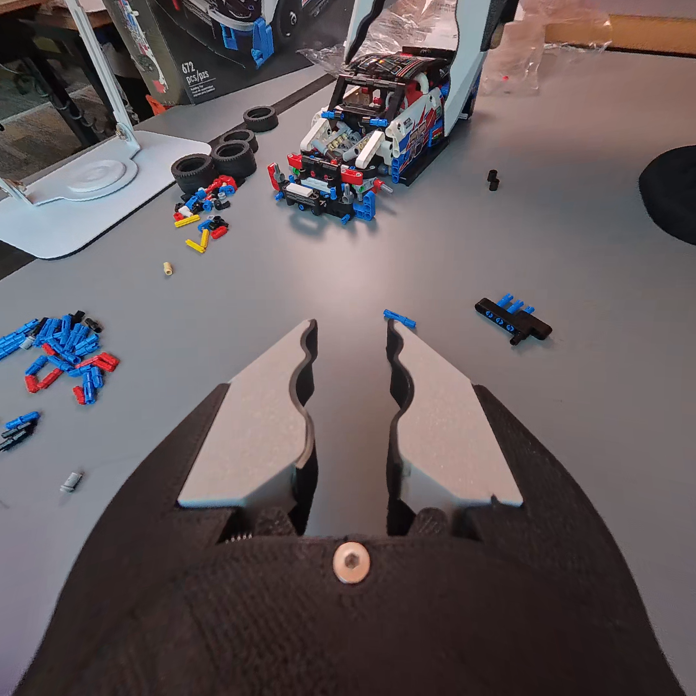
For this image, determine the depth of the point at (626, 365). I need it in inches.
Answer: The camera is 7.2 in from the point at (626, 365).
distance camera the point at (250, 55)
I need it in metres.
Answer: Looks like 0.470 m.
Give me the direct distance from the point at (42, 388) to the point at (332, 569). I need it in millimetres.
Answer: Around 261 mm, point to point.
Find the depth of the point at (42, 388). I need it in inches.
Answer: Its depth is about 8.4 in.
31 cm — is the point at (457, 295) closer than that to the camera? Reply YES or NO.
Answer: YES
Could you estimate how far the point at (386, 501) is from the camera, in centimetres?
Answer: Estimated at 15.6 cm.
